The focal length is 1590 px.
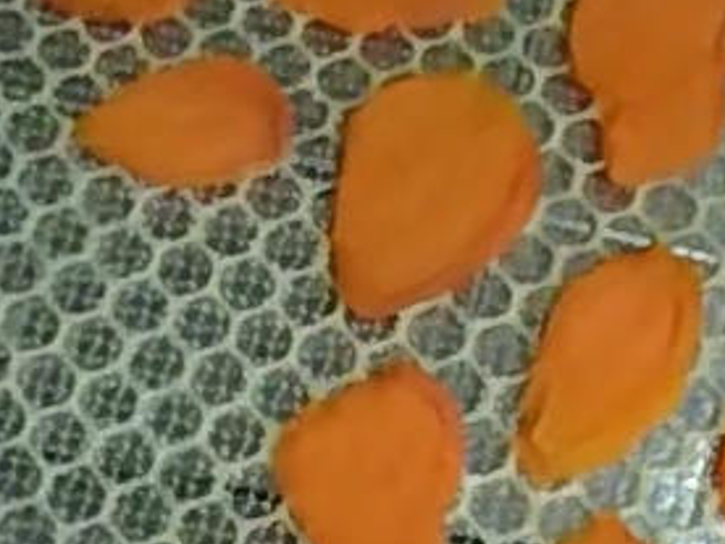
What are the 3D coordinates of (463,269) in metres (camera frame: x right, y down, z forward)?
(0.034, -0.001, 0.528)

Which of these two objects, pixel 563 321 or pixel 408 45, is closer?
pixel 563 321

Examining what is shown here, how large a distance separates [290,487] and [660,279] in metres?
0.140

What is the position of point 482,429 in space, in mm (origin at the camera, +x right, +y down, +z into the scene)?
(39, 51, 513)

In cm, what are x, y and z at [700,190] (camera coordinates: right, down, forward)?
(11.6, -2.8, 54.3)

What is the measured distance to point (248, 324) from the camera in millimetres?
528

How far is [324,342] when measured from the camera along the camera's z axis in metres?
0.524

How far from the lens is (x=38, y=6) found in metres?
0.567

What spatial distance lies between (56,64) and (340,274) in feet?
0.425

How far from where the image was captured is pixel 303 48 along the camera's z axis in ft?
1.856

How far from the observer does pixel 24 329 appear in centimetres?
52.9

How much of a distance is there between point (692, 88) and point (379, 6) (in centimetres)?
11.3

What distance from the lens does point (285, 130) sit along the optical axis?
21.56 inches

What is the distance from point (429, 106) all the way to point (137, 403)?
5.51 inches

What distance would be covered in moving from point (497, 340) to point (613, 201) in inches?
2.51

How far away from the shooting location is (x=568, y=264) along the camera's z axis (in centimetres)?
53.3

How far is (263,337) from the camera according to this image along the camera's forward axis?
526 millimetres

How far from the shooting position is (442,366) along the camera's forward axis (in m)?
0.519

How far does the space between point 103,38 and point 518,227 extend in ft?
0.533
